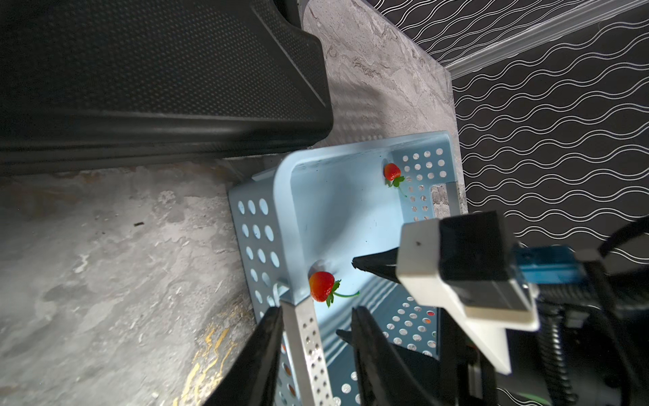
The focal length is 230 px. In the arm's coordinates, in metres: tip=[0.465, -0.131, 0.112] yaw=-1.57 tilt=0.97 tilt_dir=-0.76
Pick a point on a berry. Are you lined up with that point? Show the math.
Berry: pixel (321, 286)
Where the gripper would land if lowered straight down: (225, 288)
Error right in the image ≈ 0.090 m
Error up in the image ≈ -0.010 m
Image right, in the arm's axes = (cos(yaw), sin(yaw)) = (cos(-1.57), sin(-1.57)) = (0.001, -1.000)
Image up, in the arm's axes = (-sin(yaw), cos(yaw)) = (1.000, 0.001)
Move = error right × image right + error up × image up = 0.090 × (0.001, -1.000) + (-0.010) × (1.000, 0.001) = (-0.010, -0.090) m
Target = tip + move = (0.465, -0.131) + (-0.010, -0.090) = (0.455, -0.221) m
Distance to move = √((-0.010)² + (-0.090)²) = 0.091 m
Lined up (within 0.02 m)? 0.091 ≥ 0.02, so no
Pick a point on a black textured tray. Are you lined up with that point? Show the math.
Black textured tray: pixel (158, 88)
Where the gripper would land if lowered straight down: (225, 288)
Error right in the image ≈ -0.060 m
Error up in the image ≈ 0.089 m
Image right, in the arm's axes = (cos(yaw), sin(yaw)) = (cos(-1.57), sin(-1.57)) = (0.001, -1.000)
Image up, in the arm's axes = (-sin(yaw), cos(yaw)) = (1.000, 0.001)
Move = error right × image right + error up × image up = -0.060 × (0.001, -1.000) + 0.089 × (1.000, 0.001) = (0.089, 0.060) m
Target = tip + move = (0.465, -0.131) + (0.089, 0.060) = (0.554, -0.071) m
Distance to move = √(0.089² + 0.060²) = 0.107 m
Lined up (within 0.02 m)? 0.107 ≥ 0.02, so no
